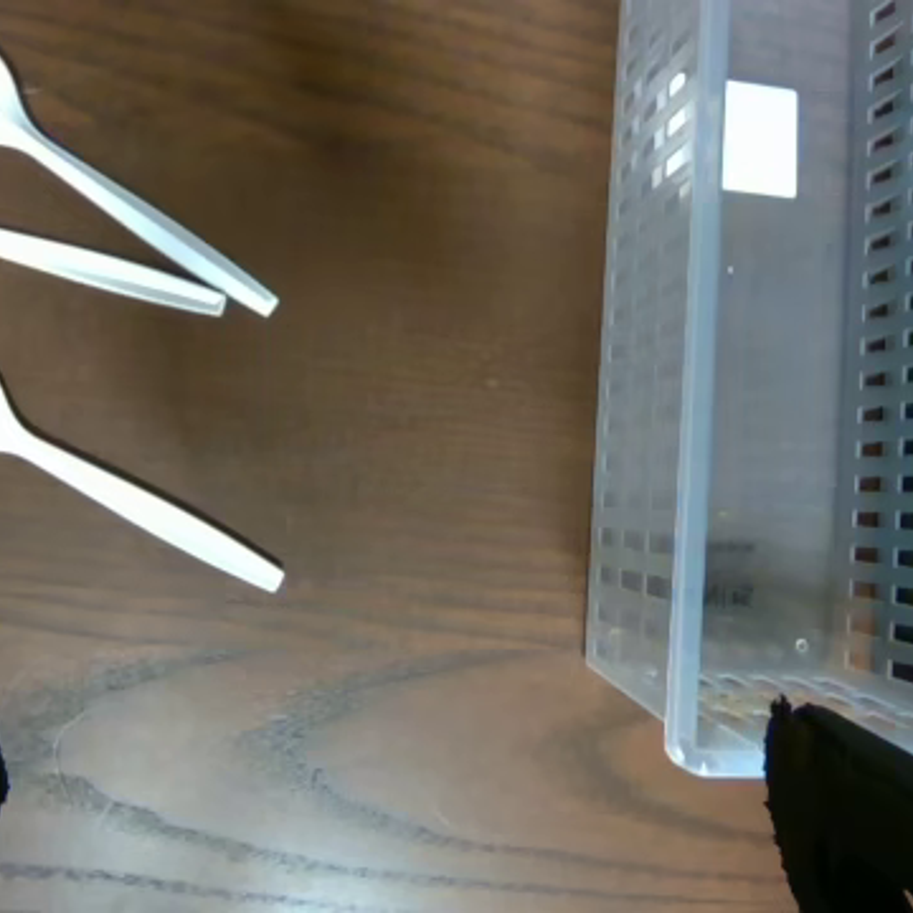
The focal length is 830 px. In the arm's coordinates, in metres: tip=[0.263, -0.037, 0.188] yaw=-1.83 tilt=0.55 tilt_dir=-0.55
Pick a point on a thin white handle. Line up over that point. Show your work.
Thin white handle: at (133, 503)
Where the gripper would land: (269, 591)
Offset right in the picture ≈ -0.047 m
Offset up in the picture ≈ 0.030 m
Picture right, in the arm's axes = (cos(yaw), sin(yaw)) = (cos(-1.83), sin(-1.83)) = (-0.256, -0.967)
Picture up, in the arm's axes = (-sin(yaw), cos(yaw)) = (0.967, -0.256)
Move = offset right * picture right + offset up * picture up = -0.047 * (-0.256, -0.967) + 0.030 * (0.967, -0.256) = (0.041, 0.038) m
New position = tip + move = (0.263, -0.037) + (0.041, 0.038) = (0.304, 0.001) m
Distance to move = sqrt(0.041^2 + 0.038^2) = 0.056 m
Lined up to begin with (within 0.02 m)? 0.056 >= 0.02, so no
